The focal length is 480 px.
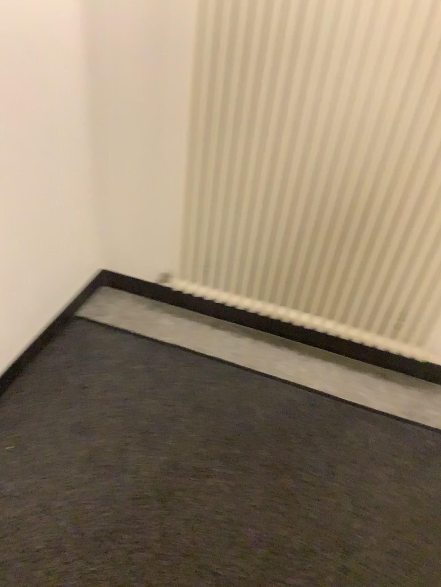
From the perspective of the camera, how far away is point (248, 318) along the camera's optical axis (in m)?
2.10

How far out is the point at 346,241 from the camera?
170 centimetres

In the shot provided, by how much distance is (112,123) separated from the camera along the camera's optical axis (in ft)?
5.87

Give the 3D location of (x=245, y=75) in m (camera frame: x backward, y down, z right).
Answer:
(-1.47, -0.65, 0.08)

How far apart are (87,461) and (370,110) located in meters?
1.36

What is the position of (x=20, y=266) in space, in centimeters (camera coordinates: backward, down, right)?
(-152, -7, -62)

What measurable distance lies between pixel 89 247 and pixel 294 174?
34.0 inches

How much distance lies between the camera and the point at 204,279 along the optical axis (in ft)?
6.51

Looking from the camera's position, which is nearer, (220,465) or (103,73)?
(220,465)

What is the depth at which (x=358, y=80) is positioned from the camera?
140 cm

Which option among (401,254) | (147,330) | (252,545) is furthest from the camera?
(147,330)

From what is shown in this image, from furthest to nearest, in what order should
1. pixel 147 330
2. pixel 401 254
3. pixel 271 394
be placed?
pixel 147 330 → pixel 271 394 → pixel 401 254

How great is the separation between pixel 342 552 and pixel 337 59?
141cm

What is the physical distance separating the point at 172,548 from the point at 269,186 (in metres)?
1.16

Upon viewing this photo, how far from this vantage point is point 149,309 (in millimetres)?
2119

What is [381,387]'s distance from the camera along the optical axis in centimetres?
187

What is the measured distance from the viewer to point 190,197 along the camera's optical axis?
5.94 ft

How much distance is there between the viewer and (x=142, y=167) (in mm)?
1854

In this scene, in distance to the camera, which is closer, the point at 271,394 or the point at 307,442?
the point at 307,442

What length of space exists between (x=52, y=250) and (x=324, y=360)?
1134 mm

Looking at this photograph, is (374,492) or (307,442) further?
(307,442)

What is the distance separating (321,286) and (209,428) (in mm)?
671

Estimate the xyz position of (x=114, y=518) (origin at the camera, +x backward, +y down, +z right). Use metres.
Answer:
(-1.37, 0.66, -0.30)
